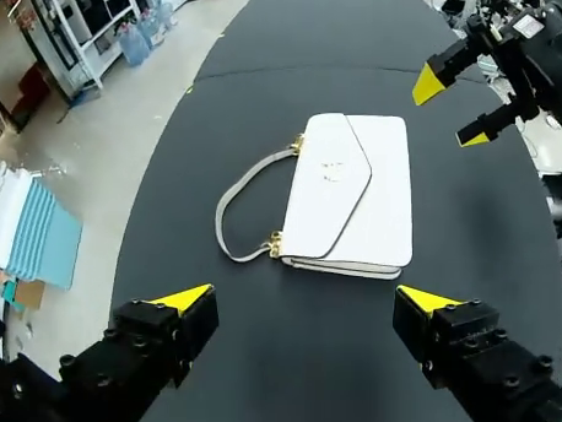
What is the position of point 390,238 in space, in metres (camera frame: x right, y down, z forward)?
(0.107, 0.028, 0.237)

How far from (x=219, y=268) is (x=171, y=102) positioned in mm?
1970

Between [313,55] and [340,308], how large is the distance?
501 millimetres

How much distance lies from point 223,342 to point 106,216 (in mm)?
1586

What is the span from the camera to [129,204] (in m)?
1.43

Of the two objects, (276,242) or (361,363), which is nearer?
(361,363)

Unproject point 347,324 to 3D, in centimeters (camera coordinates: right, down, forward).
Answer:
(7.2, 12.7, 26.2)

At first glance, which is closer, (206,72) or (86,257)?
(206,72)

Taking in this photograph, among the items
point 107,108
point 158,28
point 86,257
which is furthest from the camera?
point 158,28

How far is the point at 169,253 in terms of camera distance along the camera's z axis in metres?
0.34

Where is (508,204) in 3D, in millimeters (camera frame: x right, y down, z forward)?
(338, -6, 278)

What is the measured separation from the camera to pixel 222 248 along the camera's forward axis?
0.32 meters

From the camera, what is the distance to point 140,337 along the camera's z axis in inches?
2.65

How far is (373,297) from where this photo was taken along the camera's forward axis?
10.63 inches

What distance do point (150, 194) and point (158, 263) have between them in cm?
12.2

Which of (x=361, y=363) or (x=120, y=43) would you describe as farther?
(x=120, y=43)

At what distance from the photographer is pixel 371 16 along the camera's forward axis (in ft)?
1.88

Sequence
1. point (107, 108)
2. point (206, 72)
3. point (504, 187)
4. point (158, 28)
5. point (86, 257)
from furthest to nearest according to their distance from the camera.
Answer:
point (158, 28) > point (107, 108) > point (86, 257) > point (206, 72) > point (504, 187)

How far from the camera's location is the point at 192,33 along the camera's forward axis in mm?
2519

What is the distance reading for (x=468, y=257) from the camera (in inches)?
10.36

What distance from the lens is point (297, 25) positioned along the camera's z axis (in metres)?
0.58

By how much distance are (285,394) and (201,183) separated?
12.16 inches

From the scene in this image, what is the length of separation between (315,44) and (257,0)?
516mm
